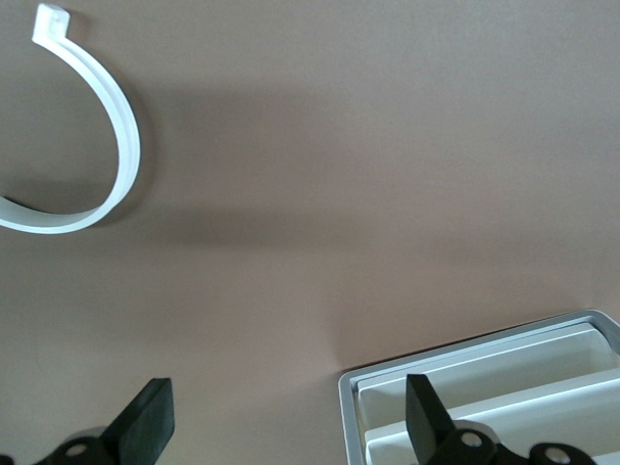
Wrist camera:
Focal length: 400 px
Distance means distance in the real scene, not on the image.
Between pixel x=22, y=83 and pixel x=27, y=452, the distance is 433 millimeters.
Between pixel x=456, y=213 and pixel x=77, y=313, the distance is 379 millimeters.
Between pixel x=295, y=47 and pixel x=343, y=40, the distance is 36 millimeters.
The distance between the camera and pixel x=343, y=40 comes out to 295 millimeters.
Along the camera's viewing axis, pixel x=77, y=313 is 394 millimeters out.
